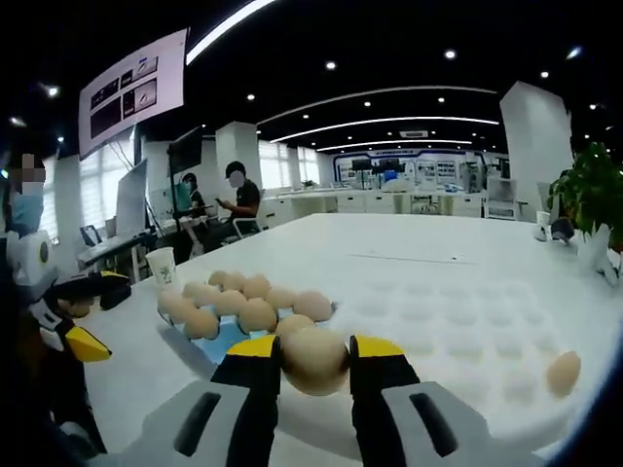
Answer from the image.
Find the distance between the spot at pixel <331, 357> and the spot at pixel <290, 353>. Report lengths in cm. Leave out the unit.
=> 2.1
Find the distance between the spot at pixel <311, 358> and the spot at pixel <444, 138>. Report lengths in cm. Leave out the unit.
=> 673.2
Find the distance between the spot at pixel <191, 255> and the spot at pixel <323, 410>. Report lengths in cm. Leave out the unit.
=> 238.7
Say the depth of the spot at pixel <311, 358>. Report lengths in cm. Leave out the unit.
=> 8.9
Could you check if the spot at pixel <444, 138> is closer to the camera than 1000 centimetres? (Y/N)
=> Y.
Is the distance from the camera to the spot at pixel <323, 410> smaller than the distance from the camera to the spot at pixel <331, 357>? (Y/N)
=> N.
Which sits closer to the camera, the spot at pixel <238, 199> or the spot at pixel <290, 353>, in this frame?
=> spot at pixel <290, 353>
